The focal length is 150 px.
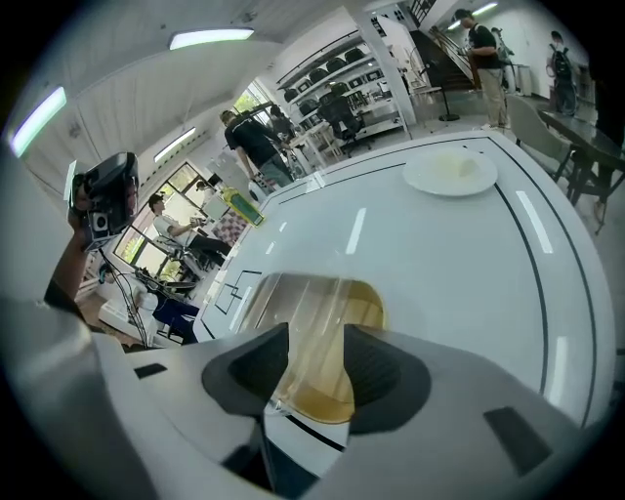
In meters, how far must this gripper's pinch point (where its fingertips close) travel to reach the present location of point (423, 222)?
0.18

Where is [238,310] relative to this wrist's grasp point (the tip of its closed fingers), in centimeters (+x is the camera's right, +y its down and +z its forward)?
(-16.0, 7.4, 18.6)

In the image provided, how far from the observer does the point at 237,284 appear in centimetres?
35.3

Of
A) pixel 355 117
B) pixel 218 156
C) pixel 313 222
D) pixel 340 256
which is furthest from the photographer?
pixel 218 156

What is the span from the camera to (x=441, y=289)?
4.47 inches

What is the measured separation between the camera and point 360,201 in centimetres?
24.7

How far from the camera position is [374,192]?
23.9 centimetres

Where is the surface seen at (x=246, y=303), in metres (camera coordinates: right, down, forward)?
(-0.144, 0.108, 0.287)

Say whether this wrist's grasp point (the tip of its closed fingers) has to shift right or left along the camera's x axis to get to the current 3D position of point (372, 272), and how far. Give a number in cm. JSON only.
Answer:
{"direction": "right", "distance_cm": 7.5}

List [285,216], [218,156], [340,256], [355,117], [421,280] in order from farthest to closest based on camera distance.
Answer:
1. [218,156]
2. [355,117]
3. [285,216]
4. [340,256]
5. [421,280]

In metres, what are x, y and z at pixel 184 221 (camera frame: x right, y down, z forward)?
(-4.099, -0.976, 3.696)

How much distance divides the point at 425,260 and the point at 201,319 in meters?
0.57

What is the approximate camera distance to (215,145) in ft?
12.23

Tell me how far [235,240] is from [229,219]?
34.2cm

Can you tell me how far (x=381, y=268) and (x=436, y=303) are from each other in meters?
0.07

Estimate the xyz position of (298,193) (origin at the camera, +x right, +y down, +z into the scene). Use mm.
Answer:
(-50, -176, 426)

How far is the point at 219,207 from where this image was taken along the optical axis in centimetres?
177.7

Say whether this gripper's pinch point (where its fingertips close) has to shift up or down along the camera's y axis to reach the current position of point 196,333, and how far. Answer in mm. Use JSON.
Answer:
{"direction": "down", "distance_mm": 199}

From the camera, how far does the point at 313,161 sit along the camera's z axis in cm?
346.5

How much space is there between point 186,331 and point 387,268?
5.952 feet

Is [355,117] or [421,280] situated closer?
[421,280]

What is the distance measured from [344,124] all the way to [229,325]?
9.869 feet

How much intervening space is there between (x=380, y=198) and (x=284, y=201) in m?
0.32

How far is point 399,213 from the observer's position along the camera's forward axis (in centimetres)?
19.0

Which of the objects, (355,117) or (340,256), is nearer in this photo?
(340,256)

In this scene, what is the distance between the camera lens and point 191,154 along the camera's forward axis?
10.985ft

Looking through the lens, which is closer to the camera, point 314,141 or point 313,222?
point 313,222
